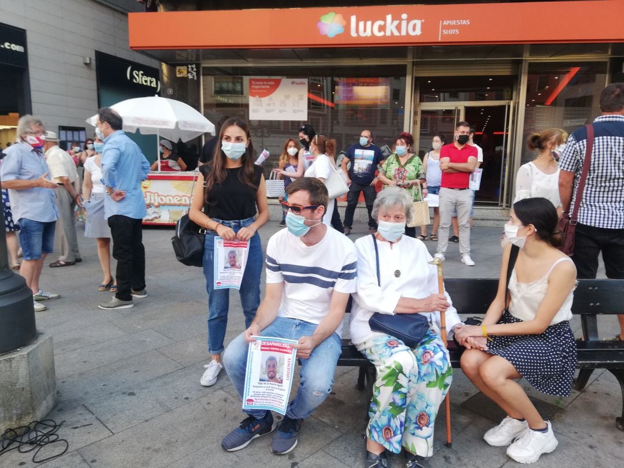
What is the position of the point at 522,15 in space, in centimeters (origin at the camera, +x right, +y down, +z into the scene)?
(379, -393, 826)

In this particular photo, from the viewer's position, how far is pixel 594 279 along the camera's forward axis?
10.2 ft

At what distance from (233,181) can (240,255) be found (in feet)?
1.77

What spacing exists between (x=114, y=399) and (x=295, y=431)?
1.32 meters

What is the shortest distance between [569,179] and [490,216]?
6988 mm

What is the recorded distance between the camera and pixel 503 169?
10.7m

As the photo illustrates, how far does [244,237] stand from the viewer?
10.8ft

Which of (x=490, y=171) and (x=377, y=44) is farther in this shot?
(x=490, y=171)

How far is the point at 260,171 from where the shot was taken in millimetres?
3447

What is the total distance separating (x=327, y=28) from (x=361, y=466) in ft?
27.1

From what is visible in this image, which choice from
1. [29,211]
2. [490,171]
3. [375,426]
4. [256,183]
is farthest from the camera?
[490,171]

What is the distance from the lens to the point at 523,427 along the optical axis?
266 cm

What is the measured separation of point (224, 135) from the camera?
127 inches

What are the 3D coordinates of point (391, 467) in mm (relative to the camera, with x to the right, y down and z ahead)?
(427, 1254, 2469)

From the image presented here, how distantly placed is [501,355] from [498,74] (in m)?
9.52

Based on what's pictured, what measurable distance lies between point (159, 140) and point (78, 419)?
350 inches

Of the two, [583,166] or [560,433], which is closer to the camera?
[560,433]

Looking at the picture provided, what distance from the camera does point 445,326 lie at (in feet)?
9.06

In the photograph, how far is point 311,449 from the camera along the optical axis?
260 centimetres

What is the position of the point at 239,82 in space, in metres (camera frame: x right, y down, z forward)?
(-1.76, -3.69, 11.16)

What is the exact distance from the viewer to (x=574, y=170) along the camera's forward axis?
348cm

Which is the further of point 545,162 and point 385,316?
point 545,162

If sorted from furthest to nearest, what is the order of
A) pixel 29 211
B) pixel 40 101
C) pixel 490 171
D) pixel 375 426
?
pixel 40 101, pixel 490 171, pixel 29 211, pixel 375 426
